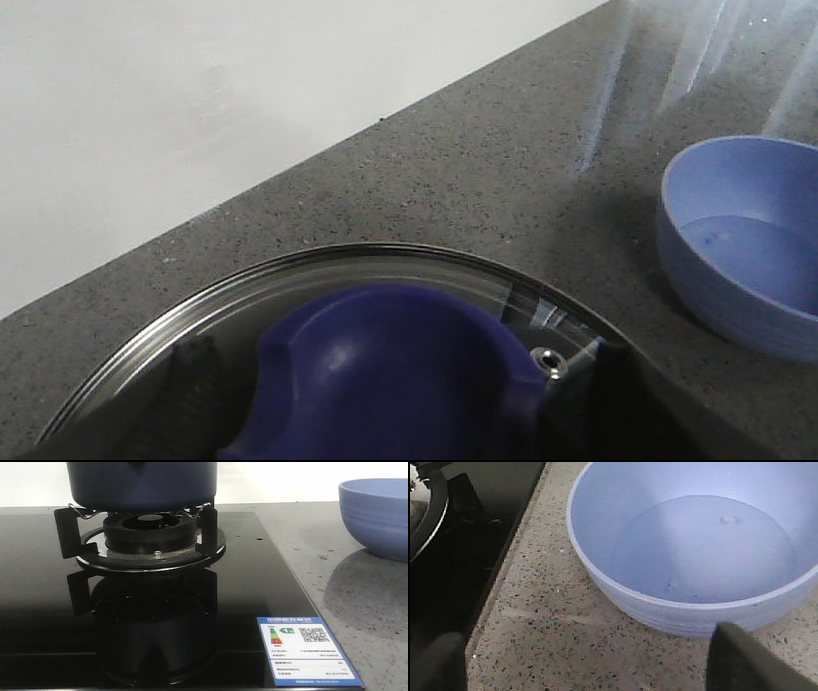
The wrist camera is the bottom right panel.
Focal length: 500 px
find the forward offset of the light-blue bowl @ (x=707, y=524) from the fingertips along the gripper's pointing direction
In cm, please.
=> 21.7 centimetres
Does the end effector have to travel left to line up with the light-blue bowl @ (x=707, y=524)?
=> No
